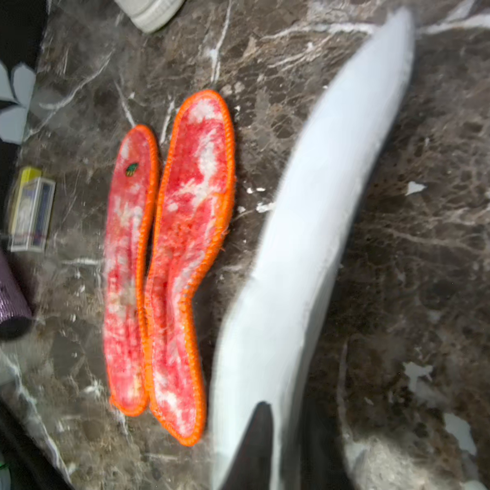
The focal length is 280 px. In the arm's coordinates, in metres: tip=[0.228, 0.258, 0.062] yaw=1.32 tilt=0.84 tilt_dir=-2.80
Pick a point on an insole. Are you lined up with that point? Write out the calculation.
Insole: pixel (197, 181)
Where the gripper would land if it went straight down: (341, 379)
Offset right in the image: about -0.102 m
Offset up in the image: about 0.120 m
Image right, in the arm's axes = (cos(yaw), sin(yaw)) = (cos(1.32), sin(1.32)) = (0.248, 0.969)
Image up, in the arm's axes = (-sin(yaw), cos(yaw)) = (-0.969, 0.248)
Move = offset right * image right + offset up * image up = -0.102 * (0.248, 0.969) + 0.120 * (-0.969, 0.248) = (-0.142, -0.069) m
Goal = tip + move = (0.228, 0.258) + (-0.142, -0.069) = (0.086, 0.189) m
Length of the move = sqrt((-0.142)^2 + (-0.069)^2) = 0.158 m
Lined up (within 0.02 m)? 0.158 >= 0.02, so no
